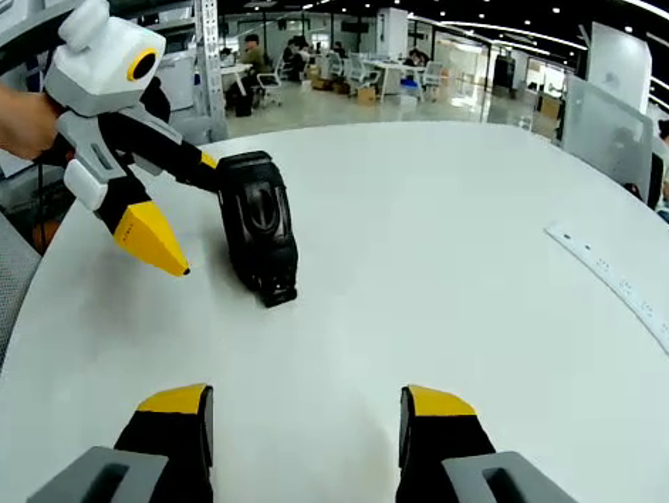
farther from lens, the surface at <321, 419> or the surface at <475, 313>: surface at <475, 313>
the surface at <88, 138> depth (cm): 12
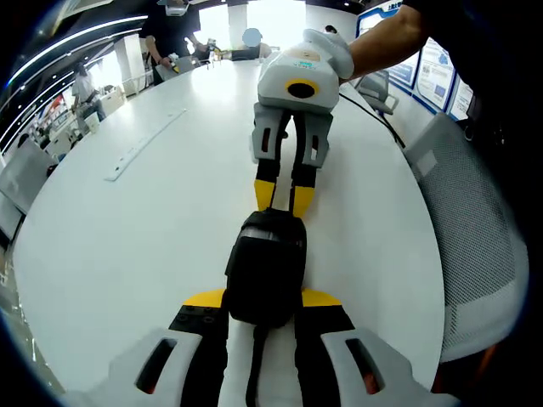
farther from lens, the surface at <371, 129> or the surface at <302, 203>: surface at <371, 129>
the surface at <382, 266> depth (cm): 18
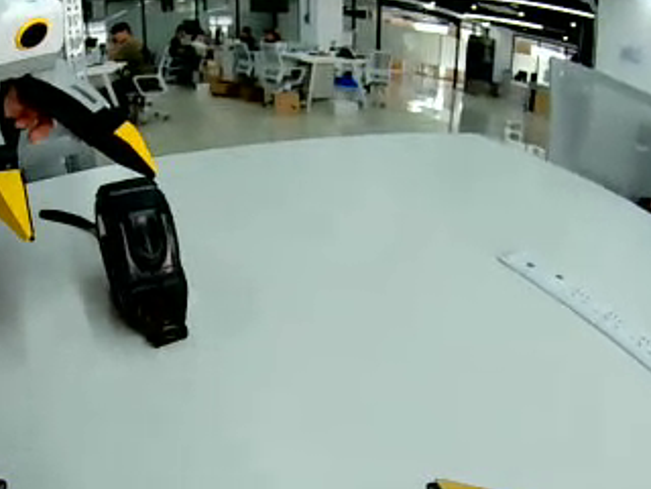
farther from lens, the surface at <468, 98> or the surface at <131, 343>: surface at <468, 98>
the surface at <153, 345> depth (cm): 24
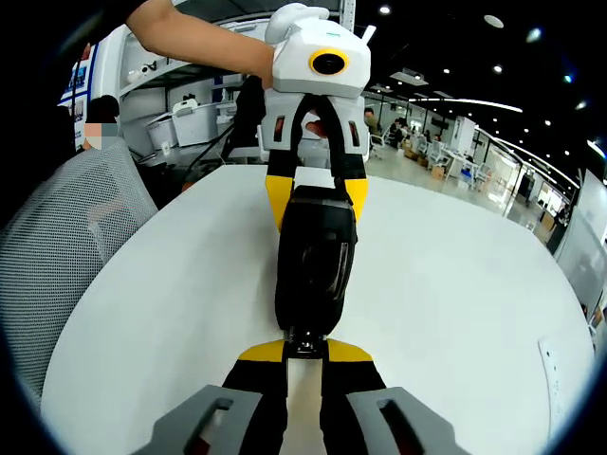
farther from lens, the surface at <173, 225> or the surface at <181, 123>: surface at <181, 123>
the surface at <140, 289> depth (cm): 15
